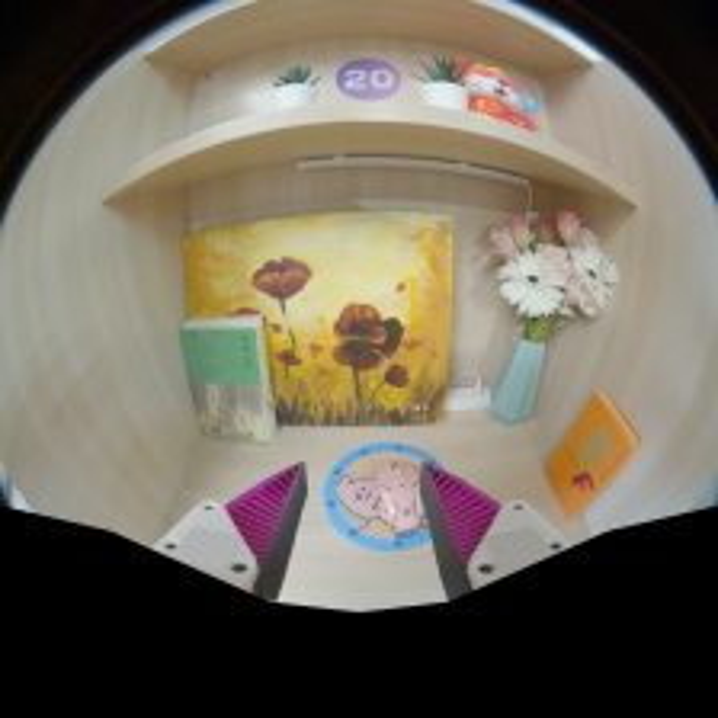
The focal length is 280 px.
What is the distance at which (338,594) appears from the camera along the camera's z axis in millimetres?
274

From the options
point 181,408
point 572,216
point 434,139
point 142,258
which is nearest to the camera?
point 434,139

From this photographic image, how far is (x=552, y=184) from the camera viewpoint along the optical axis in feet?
1.11

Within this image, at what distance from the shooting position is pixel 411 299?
457mm

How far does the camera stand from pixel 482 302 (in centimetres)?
53.2

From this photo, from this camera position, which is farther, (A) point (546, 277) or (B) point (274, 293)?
(B) point (274, 293)

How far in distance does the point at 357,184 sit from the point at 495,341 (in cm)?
43.3

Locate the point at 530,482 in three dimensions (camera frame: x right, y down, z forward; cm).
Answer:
(31.3, 22.8, 40.5)

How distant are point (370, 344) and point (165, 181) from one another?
43.9 centimetres

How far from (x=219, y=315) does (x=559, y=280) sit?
1.918ft

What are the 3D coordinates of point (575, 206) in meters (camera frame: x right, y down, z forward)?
(0.396, -0.278, 0.333)

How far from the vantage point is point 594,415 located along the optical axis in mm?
313

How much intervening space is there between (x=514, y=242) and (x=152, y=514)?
0.75 metres

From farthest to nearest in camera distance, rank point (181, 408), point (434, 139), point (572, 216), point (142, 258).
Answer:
point (181, 408)
point (142, 258)
point (572, 216)
point (434, 139)

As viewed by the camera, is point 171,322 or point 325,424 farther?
point 325,424

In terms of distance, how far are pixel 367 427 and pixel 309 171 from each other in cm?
50.2

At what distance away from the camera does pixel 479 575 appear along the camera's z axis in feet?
0.18

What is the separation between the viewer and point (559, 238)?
34.4 centimetres

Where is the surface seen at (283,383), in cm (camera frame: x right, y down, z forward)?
(-14.5, 4.8, 52.3)

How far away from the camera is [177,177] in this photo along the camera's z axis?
10.80 inches

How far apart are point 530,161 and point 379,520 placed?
1.816ft

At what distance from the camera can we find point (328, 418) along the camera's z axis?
1.789ft

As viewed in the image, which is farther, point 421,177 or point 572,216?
point 421,177
